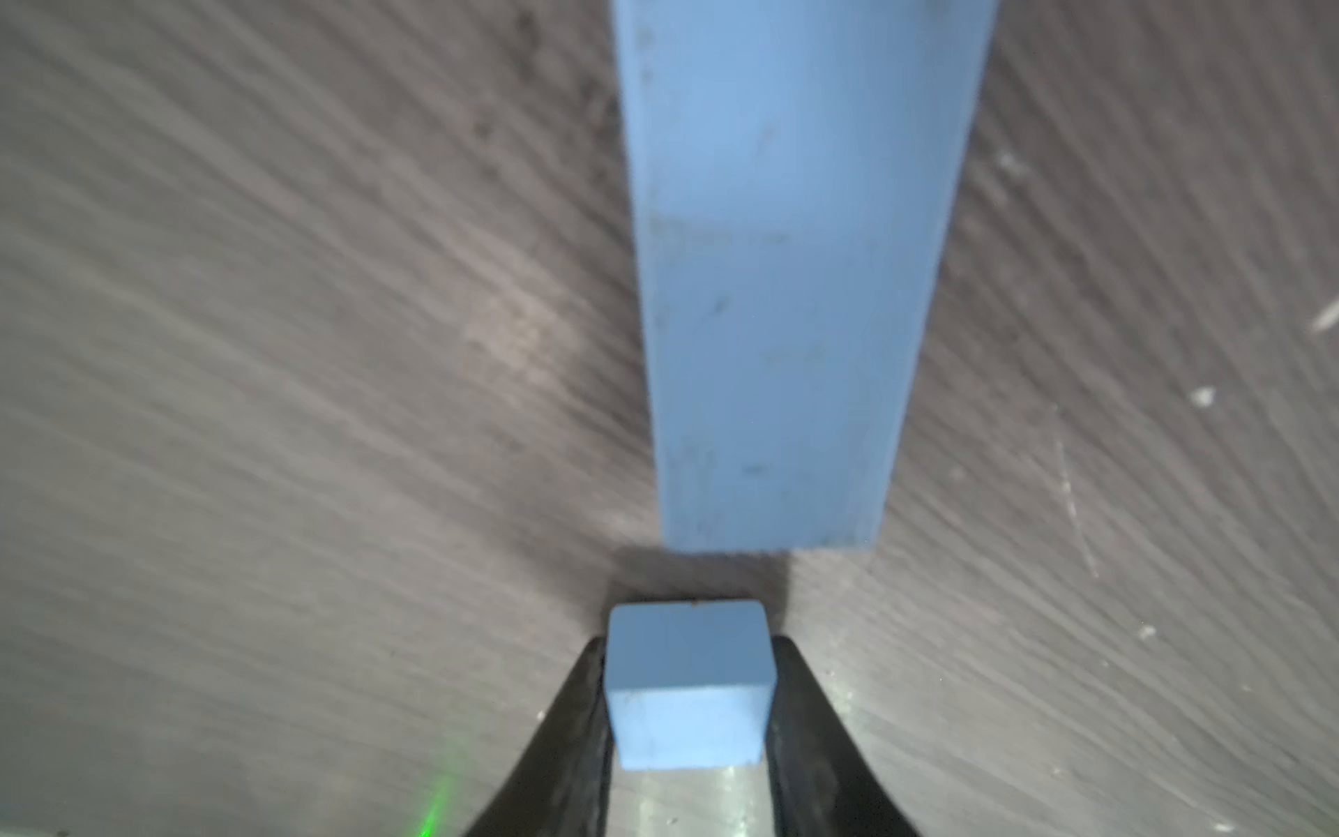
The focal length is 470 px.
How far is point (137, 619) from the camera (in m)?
0.10
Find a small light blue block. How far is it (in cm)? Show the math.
Position in the image: (690, 667)
Opposite edges: (605, 688), (775, 682)
Size in the image = sqrt((775 - 605)^2 + (688 - 682)^2) = 170 px
True size: about 2.9 cm
Depth = focal length * true size / size in the image = 470 * 2.9 / 170 = 8.0 cm
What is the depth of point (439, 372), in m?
0.07
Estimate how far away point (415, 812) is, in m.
0.14
